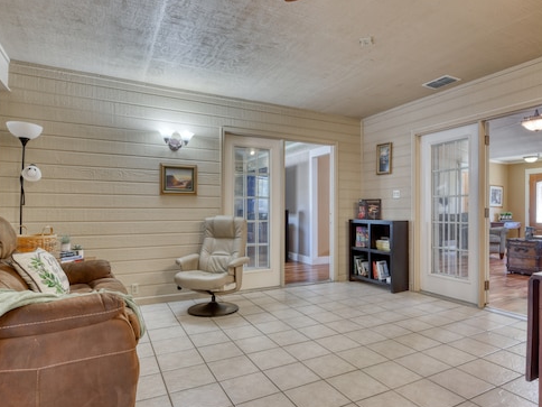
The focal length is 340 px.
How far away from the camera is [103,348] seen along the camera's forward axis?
1746mm

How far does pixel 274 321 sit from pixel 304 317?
1.03ft

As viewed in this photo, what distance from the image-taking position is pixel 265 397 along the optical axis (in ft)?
6.70

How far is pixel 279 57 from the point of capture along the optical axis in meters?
3.33

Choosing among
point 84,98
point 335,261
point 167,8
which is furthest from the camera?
point 335,261

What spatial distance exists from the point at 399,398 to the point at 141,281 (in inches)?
122

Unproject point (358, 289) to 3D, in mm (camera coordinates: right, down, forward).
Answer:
(1238, 1207, 4700)

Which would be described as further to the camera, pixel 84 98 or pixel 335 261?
pixel 335 261

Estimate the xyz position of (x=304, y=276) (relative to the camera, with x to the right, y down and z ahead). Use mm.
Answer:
(569, 1226, 5723)

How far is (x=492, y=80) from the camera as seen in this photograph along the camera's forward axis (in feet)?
11.7

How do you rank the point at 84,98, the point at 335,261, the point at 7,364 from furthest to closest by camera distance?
the point at 335,261 → the point at 84,98 → the point at 7,364

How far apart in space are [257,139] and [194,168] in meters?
1.02

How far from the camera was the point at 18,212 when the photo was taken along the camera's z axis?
3.61 m

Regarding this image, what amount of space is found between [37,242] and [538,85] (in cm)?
473

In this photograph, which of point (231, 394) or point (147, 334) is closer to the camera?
point (231, 394)

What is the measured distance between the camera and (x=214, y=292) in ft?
11.7

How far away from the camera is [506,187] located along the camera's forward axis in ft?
33.1

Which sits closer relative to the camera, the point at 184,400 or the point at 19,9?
the point at 184,400

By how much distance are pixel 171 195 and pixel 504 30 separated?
3.69 meters

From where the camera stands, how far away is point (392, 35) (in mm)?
2829

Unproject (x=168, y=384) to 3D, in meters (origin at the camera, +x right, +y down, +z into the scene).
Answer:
(-0.66, 1.17, 2.26)

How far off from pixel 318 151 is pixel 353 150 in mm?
1508

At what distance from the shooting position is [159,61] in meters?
3.50
